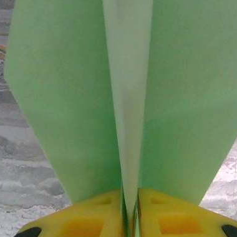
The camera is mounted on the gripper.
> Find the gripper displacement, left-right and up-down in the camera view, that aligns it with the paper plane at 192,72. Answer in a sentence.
Move 0.7 in to the right and 2.0 in up to align with the paper plane at 192,72.
